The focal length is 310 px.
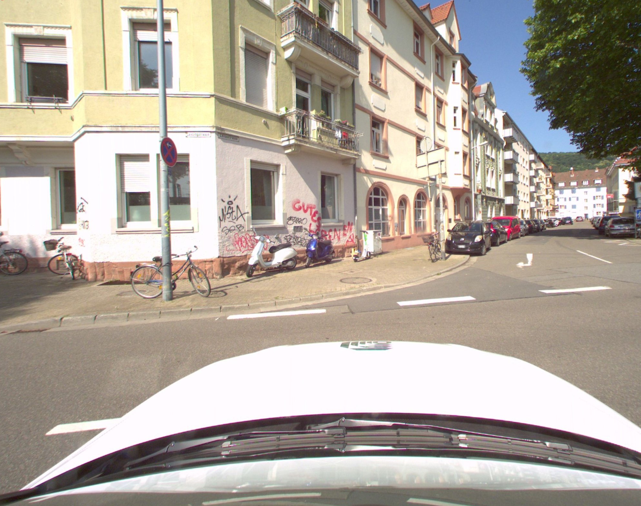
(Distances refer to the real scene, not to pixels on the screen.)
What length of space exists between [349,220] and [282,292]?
6735 mm

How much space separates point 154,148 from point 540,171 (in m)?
73.6

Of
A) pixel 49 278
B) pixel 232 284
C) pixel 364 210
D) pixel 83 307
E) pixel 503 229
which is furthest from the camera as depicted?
pixel 503 229

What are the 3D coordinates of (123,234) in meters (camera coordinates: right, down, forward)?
(-5.31, -0.54, 9.33)

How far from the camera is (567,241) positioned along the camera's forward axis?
17.2 metres

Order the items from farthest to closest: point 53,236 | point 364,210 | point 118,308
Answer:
1. point 364,210
2. point 53,236
3. point 118,308

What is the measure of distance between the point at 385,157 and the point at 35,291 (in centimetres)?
1327

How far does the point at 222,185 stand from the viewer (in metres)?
9.19

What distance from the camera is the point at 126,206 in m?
9.50

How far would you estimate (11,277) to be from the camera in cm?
1088

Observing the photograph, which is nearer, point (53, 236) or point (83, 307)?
point (83, 307)

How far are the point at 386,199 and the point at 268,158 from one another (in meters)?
7.66

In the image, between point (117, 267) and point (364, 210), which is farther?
point (364, 210)

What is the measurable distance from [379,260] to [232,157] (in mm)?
6393

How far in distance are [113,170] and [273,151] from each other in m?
4.37

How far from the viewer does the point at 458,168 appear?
852 inches

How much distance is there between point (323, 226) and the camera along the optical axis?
12.2 meters

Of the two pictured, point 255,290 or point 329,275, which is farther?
point 329,275

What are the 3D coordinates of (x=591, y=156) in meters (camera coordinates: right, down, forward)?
(22.52, -7.87, 22.60)

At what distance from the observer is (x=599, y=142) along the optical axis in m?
23.1

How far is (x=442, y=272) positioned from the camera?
367 inches

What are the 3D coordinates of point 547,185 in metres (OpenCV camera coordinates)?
(56.55, -16.29, 69.74)

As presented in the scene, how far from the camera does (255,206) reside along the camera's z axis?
1035cm
